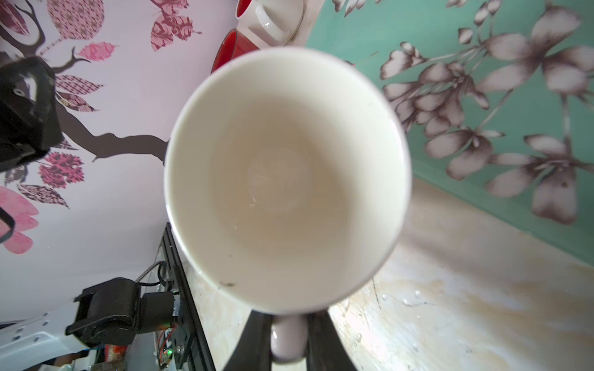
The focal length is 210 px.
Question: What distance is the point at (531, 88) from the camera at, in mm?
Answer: 119 millimeters

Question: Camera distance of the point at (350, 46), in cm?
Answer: 23.9 centimeters

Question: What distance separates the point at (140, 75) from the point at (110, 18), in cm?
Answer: 12.1 centimeters

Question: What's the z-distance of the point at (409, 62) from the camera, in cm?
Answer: 18.0 centimeters

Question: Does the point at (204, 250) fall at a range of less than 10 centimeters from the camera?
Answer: Yes

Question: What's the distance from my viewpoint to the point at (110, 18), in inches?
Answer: 19.4 inches

